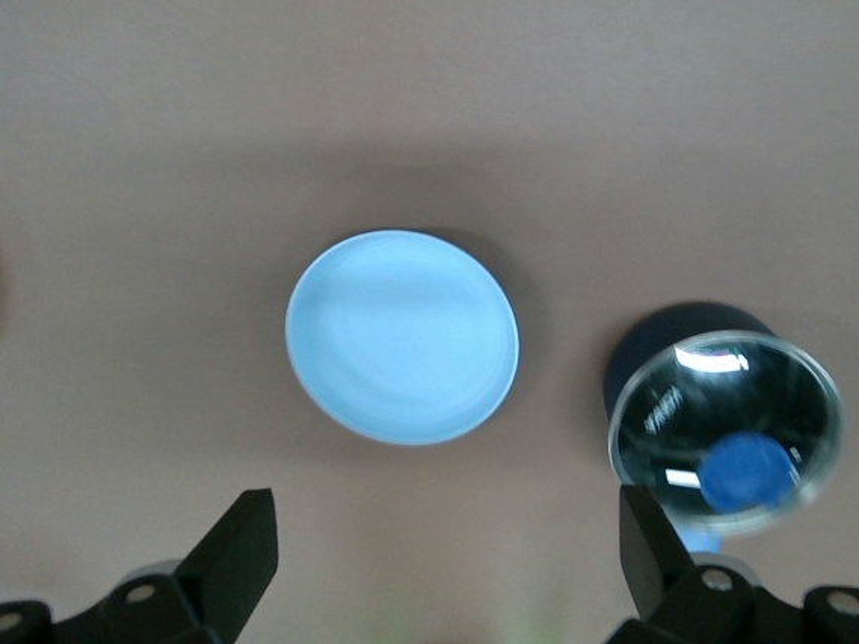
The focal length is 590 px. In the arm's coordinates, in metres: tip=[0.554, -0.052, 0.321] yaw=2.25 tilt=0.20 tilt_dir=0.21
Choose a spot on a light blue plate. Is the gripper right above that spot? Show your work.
Light blue plate: pixel (400, 328)
Spot straight below the gripper: (505, 238)
Error right in the image ≈ -0.092 m
Error up in the image ≈ -0.080 m
Image right, in the arm's axes = (cos(yaw), sin(yaw)) = (cos(2.25), sin(2.25)) = (-0.628, 0.778)
Image up, in the arm's axes = (-sin(yaw), cos(yaw)) = (-0.778, -0.628)
Move = error right × image right + error up × image up = -0.092 × (-0.628, 0.778) + (-0.080) × (-0.778, -0.628) = (0.120, -0.021) m
Goal = tip + move = (0.554, -0.052) + (0.120, -0.021) = (0.674, -0.073) m
Length of the move = √(0.120² + (-0.021)²) = 0.122 m
Lined up (within 0.02 m)? 0.122 ≥ 0.02, so no
